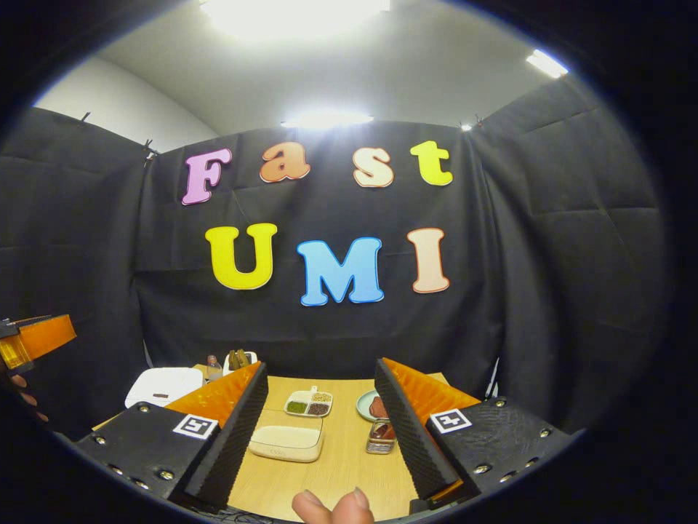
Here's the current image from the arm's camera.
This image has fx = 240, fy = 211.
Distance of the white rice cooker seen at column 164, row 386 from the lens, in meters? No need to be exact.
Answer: ~0.41 metres.
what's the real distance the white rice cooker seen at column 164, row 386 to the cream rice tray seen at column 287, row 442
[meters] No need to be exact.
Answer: ~0.39 metres.
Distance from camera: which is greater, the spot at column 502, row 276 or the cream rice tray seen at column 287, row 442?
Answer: The spot at column 502, row 276.
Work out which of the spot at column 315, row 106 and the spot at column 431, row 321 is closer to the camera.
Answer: The spot at column 431, row 321.
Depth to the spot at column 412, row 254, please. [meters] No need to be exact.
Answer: ~0.96 metres.
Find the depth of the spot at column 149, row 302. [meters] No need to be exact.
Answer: ~0.79 metres.
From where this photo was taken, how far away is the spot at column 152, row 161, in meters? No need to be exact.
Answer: ~0.83 metres.
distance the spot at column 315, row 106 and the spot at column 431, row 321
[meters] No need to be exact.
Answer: ~2.64 metres.
